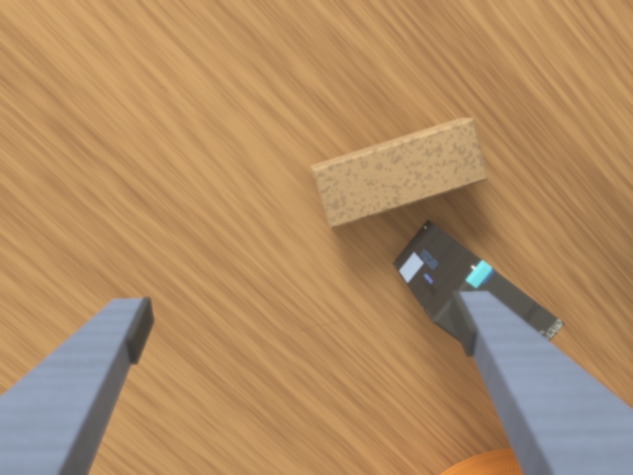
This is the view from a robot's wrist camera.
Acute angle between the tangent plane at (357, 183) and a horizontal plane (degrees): 0
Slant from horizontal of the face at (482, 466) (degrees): 90
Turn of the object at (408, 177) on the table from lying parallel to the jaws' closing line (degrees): 17
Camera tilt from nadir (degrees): 12
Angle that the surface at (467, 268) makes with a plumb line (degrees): 0
